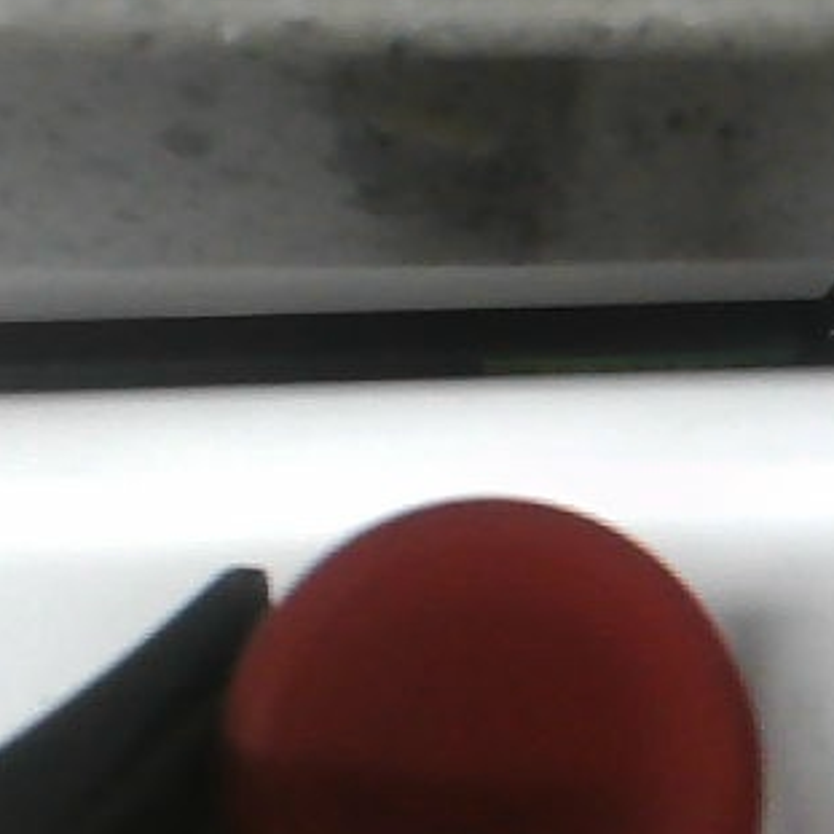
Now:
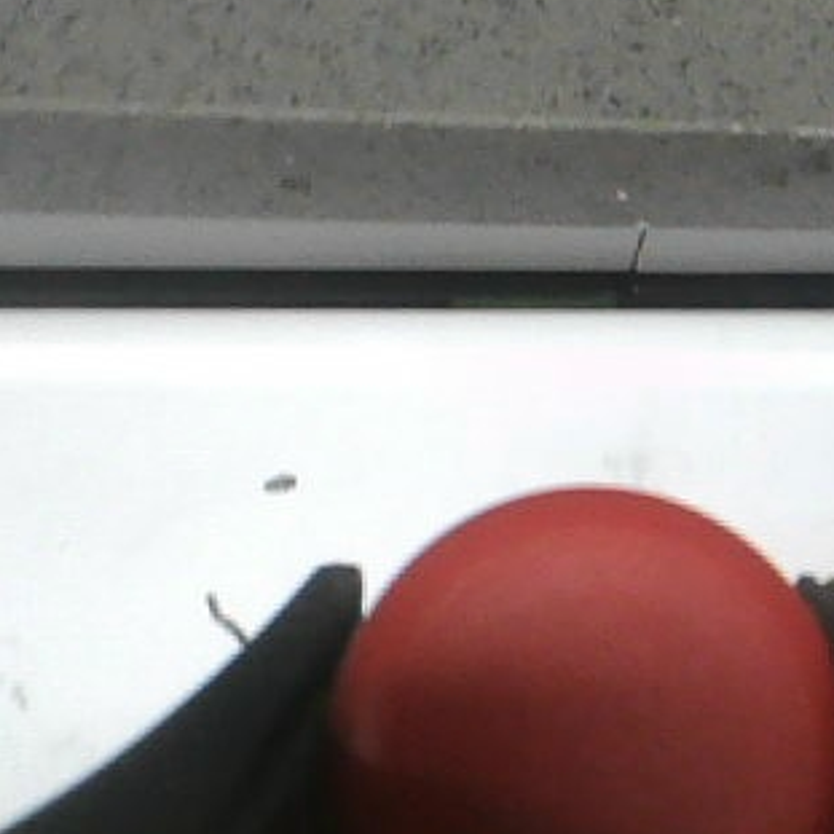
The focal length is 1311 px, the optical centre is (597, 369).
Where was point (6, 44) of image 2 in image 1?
out of view
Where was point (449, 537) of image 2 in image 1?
moved
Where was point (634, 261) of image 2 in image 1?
out of view
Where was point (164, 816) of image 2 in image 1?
on the gripper
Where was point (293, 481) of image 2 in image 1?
hidden
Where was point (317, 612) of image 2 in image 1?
on the gripper
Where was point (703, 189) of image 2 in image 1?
out of view
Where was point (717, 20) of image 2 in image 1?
out of view
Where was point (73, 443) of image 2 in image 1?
out of view
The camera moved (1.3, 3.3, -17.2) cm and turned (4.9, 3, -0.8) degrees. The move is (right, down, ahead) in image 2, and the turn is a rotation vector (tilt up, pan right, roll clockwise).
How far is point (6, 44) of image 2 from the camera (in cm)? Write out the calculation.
In image 1: out of view, so can't triangulate
Depth ~ 25.3 cm
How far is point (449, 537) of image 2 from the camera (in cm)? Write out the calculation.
In image 1: it moved, so can't triangulate
Depth ~ 10.4 cm
